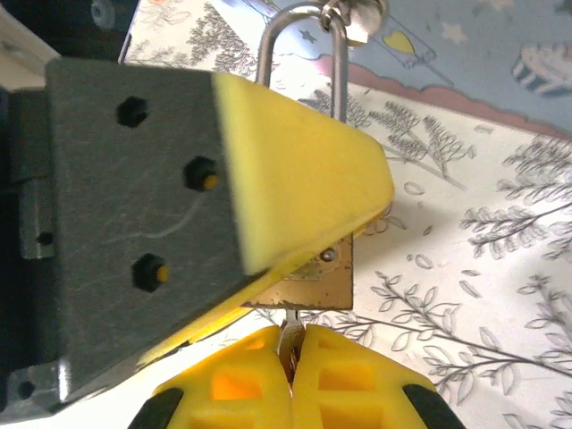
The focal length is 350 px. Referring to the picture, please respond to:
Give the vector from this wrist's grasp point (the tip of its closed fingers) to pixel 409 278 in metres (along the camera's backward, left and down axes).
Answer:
(-0.011, -0.035, -0.016)

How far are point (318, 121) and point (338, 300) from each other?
0.122ft

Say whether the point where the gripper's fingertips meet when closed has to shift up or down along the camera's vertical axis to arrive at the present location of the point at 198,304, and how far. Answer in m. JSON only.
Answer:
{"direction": "up", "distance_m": 0.022}

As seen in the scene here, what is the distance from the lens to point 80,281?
54 millimetres

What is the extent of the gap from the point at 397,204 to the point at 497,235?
0.030 meters

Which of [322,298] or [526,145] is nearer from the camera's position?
[322,298]

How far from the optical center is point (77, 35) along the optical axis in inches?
4.00

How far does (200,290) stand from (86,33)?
0.097 metres

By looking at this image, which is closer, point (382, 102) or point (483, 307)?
point (483, 307)

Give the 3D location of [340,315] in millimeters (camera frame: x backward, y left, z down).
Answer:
(-111, -16, 32)

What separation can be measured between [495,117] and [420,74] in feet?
0.101

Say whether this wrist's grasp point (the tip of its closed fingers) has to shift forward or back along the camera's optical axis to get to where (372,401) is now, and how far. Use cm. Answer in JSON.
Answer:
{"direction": "back", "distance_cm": 3.4}

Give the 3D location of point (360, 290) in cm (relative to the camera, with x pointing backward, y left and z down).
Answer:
(-11.1, -2.3, 2.4)

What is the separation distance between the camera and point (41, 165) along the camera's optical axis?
65mm

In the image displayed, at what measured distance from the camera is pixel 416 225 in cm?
10.8

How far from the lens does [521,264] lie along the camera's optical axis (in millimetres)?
92

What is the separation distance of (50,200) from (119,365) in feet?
0.110

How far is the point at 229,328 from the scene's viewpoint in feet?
0.428

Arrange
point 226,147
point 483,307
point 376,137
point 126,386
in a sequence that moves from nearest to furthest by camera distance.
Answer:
1. point 226,147
2. point 483,307
3. point 376,137
4. point 126,386

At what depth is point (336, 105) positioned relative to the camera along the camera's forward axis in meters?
0.087

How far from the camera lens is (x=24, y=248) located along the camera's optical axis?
0.062 m

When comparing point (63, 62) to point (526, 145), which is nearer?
point (63, 62)

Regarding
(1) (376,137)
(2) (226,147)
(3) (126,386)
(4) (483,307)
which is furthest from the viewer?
(3) (126,386)

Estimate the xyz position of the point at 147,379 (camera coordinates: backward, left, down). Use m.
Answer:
(-0.142, 0.058, 0.068)

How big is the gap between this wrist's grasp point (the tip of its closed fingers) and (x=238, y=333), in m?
0.040

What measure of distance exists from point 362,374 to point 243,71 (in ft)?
0.485

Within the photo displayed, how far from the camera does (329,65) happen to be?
14.5 centimetres
